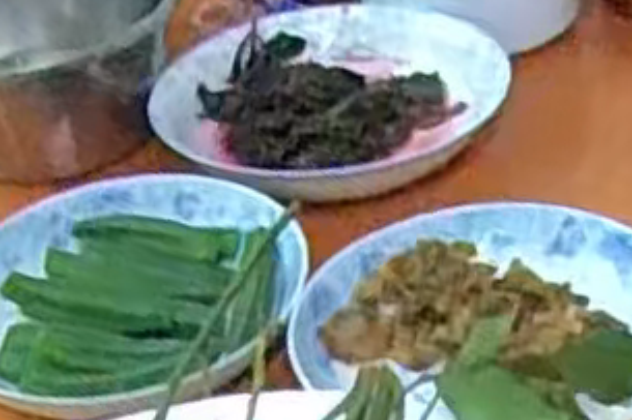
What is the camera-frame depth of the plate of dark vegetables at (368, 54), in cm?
76.9
